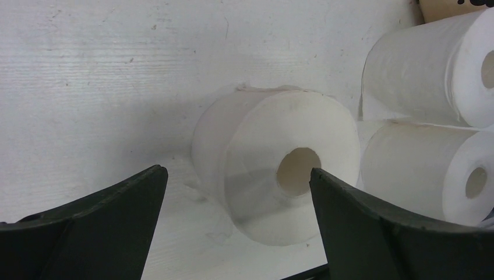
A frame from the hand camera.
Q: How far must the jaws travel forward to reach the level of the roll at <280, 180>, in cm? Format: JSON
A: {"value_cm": 0.7}
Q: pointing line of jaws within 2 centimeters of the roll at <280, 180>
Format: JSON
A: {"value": false}
